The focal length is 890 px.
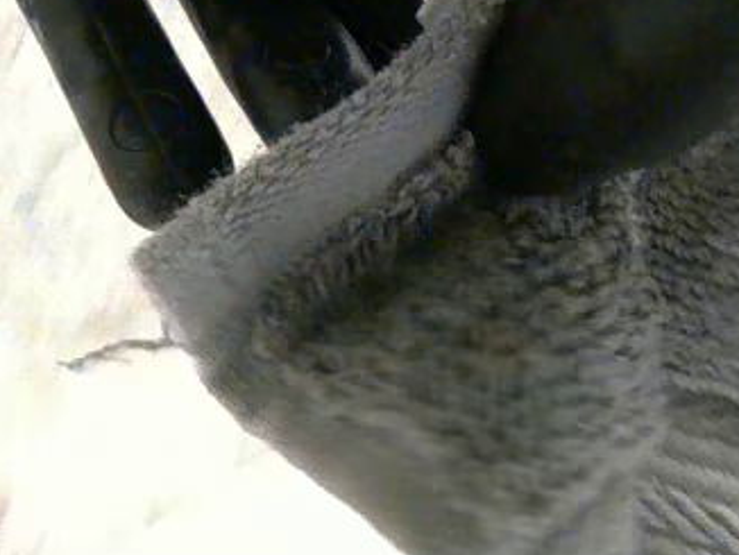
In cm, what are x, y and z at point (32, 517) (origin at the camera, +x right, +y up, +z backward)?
(-22.7, -16.2, -63.4)

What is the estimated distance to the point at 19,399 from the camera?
0.635 metres

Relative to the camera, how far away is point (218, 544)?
62.1 centimetres

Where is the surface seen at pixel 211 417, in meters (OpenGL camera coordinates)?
(-0.124, -0.110, -0.727)

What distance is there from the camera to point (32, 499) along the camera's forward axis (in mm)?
635

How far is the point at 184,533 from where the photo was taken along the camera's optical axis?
2.169 feet

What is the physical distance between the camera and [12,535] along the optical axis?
0.624 metres

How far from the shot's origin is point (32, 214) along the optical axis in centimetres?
65.2

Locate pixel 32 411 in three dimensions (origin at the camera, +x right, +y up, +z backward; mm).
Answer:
(-231, -91, -640)

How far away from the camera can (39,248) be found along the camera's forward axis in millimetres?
653

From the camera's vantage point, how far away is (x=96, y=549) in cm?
65.8

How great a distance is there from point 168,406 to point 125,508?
0.079m

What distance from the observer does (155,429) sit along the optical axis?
695mm
